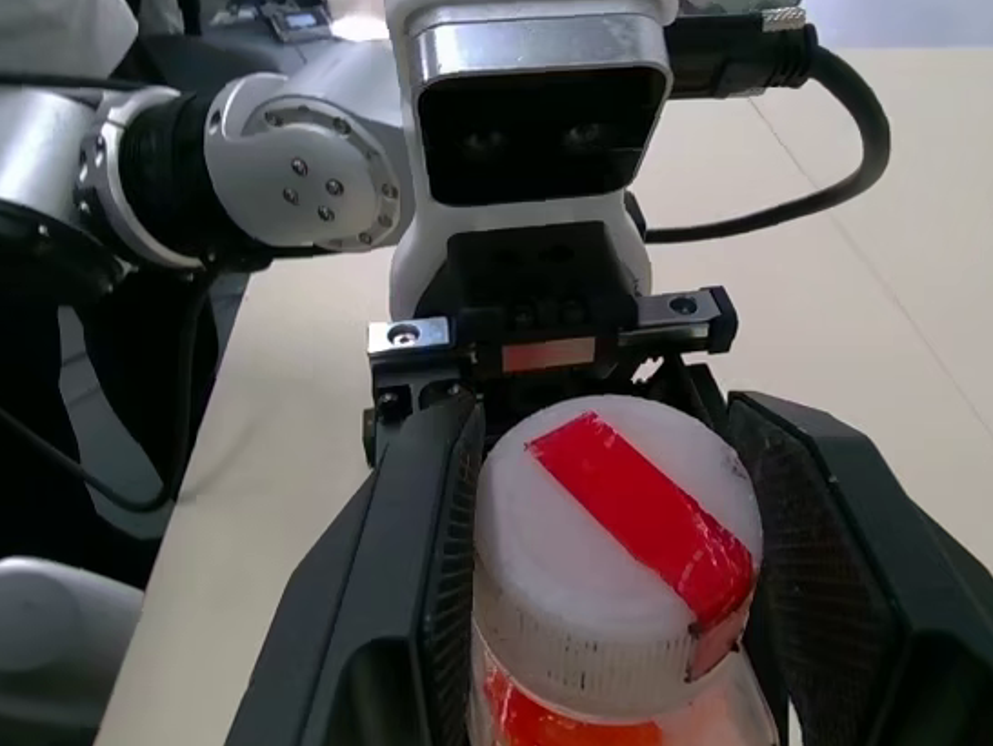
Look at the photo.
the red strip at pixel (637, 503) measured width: 0.4 in
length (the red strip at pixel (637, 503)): 1.2 in
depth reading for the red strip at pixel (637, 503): 3.5 in
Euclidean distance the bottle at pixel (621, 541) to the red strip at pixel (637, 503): 0.2 in
